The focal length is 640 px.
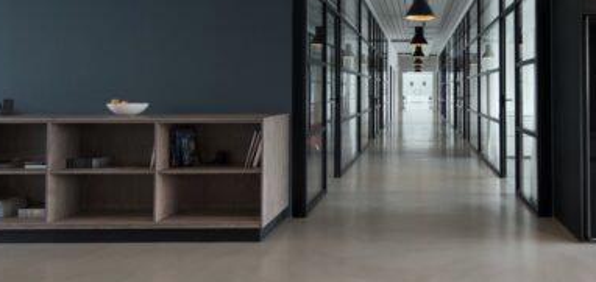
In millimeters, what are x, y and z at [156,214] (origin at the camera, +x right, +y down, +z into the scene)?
(-1103, 579, 5330)

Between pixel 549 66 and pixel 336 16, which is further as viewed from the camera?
pixel 336 16

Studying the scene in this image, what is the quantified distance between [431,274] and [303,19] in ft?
9.24

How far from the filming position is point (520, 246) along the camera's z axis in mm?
4723

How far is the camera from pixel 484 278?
3.96 m

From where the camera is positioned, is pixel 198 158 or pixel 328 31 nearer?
pixel 198 158

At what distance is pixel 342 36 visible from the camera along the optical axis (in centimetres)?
864

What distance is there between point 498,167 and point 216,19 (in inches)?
194

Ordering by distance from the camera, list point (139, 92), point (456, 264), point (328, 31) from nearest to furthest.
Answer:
1. point (456, 264)
2. point (139, 92)
3. point (328, 31)

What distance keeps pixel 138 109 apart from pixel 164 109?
494mm

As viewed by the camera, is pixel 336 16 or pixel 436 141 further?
pixel 436 141

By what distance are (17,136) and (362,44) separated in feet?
22.3

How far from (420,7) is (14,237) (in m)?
6.99

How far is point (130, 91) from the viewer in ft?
19.8

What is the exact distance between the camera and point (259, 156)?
528cm

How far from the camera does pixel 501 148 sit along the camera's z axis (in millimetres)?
8605

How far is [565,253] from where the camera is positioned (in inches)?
177

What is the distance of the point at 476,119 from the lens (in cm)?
1192

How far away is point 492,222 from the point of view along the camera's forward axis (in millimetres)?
5654

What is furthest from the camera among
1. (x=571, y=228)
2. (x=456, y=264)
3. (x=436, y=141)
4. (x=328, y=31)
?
(x=436, y=141)

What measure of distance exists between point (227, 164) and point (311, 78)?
1379mm

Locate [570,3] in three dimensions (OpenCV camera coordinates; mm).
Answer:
(2265, -1145, 5018)

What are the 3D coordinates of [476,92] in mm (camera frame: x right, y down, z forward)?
(3346, -904, 11587)
